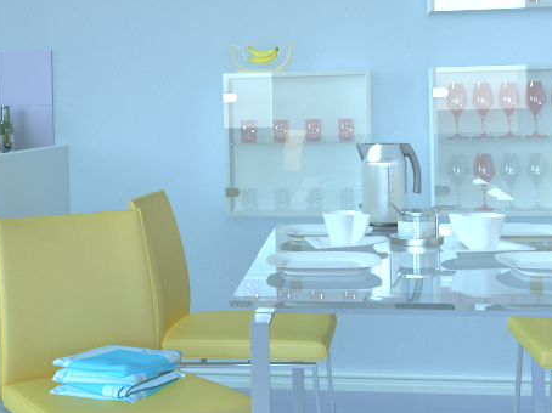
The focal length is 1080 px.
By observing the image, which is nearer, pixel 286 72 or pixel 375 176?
pixel 375 176

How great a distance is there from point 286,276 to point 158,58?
1.58 m

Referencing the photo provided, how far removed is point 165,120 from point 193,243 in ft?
1.36

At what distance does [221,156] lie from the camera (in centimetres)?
353

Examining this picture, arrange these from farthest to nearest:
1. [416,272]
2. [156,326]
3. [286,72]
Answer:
1. [286,72]
2. [156,326]
3. [416,272]

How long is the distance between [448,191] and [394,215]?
0.53 meters

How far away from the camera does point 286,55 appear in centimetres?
349

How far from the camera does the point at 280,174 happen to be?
3363 millimetres

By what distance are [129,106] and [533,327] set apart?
1.51 m

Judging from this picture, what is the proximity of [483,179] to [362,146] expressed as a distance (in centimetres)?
60

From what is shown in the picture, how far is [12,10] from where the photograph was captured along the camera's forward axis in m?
3.53

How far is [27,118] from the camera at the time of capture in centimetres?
355

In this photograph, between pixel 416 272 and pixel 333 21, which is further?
pixel 333 21

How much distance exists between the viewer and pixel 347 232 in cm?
246

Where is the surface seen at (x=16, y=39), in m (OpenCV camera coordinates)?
(-0.87, -0.56, 3.54)

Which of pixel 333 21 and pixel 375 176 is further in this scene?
pixel 333 21

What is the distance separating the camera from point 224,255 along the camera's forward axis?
11.7 feet

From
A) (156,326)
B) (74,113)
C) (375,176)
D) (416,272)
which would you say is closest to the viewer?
(416,272)

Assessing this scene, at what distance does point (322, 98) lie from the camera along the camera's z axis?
333cm

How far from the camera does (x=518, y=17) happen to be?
3425 millimetres

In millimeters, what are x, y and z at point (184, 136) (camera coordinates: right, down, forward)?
(-301, -229, 3535)

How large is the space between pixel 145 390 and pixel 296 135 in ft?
4.74

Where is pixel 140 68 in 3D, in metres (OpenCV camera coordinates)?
(-0.45, -0.45, 3.52)
